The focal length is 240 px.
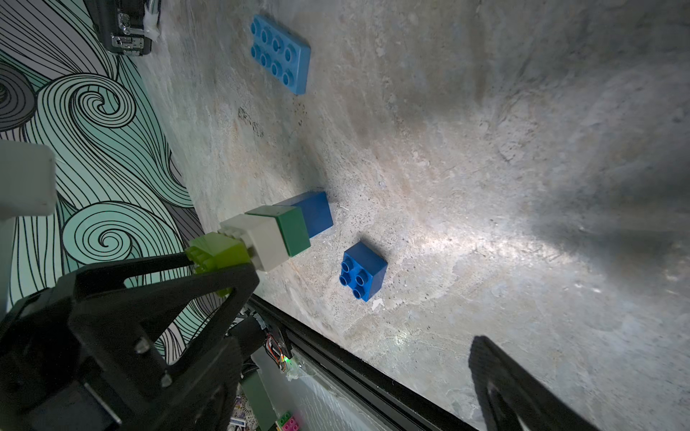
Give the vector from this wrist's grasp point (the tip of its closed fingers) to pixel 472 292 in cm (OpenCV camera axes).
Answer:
(7.4, -0.4, 5.5)

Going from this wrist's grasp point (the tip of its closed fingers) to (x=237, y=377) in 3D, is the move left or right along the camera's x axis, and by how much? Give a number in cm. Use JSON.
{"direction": "left", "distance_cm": 4.6}

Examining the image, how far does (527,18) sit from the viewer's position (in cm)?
9.5

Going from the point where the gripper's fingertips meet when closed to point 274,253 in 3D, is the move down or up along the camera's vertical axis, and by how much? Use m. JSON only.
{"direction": "up", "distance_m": 0.023}

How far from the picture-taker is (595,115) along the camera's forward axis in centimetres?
9.1

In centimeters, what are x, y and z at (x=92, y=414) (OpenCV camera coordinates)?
(-11.8, 8.6, 11.1)

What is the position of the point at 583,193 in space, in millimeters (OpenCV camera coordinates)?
(96, -7, 100)

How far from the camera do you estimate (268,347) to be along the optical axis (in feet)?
1.594

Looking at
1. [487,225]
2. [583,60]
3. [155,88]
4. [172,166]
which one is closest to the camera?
[583,60]

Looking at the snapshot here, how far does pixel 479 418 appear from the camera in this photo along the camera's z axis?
0.587ft

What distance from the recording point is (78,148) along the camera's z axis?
549 mm

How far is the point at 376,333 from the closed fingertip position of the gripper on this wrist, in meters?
0.156

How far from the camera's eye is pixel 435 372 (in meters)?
0.198

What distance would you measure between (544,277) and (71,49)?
909mm

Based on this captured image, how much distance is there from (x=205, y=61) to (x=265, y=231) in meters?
0.265

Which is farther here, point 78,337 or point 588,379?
point 588,379

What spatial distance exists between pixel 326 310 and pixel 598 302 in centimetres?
25.0

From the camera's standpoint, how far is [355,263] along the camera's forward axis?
0.632 feet

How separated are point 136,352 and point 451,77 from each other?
0.189 metres

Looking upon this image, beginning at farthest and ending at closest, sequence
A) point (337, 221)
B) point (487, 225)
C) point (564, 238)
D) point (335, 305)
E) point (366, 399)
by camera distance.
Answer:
point (366, 399)
point (335, 305)
point (337, 221)
point (487, 225)
point (564, 238)

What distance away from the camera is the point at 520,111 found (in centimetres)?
10.6

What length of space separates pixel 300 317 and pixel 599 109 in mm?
375

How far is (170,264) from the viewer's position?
183 mm

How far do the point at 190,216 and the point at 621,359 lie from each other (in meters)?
0.811

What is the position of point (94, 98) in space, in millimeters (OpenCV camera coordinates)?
(-596, -246, 561)

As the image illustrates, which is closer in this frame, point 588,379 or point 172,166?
point 588,379

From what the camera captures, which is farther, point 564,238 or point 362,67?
point 362,67
